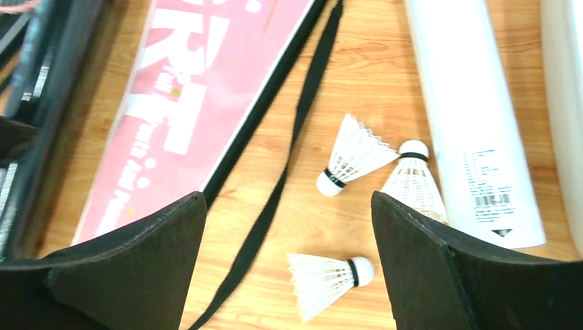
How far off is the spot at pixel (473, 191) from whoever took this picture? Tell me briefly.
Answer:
Its depth is about 23.1 cm.
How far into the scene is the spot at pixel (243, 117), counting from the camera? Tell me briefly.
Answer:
About 32.7 cm.
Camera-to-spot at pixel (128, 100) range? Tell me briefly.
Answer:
35.4 cm from the camera.
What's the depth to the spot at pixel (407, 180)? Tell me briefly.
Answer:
It's 26.7 cm away.
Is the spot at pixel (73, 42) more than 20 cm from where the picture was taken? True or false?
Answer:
True.
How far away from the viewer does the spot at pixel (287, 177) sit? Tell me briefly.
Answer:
Approximately 32.0 cm.
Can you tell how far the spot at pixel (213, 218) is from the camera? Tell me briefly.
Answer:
Around 33.1 cm.
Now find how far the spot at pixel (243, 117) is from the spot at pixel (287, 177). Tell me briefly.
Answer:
That's roughly 8.2 cm.
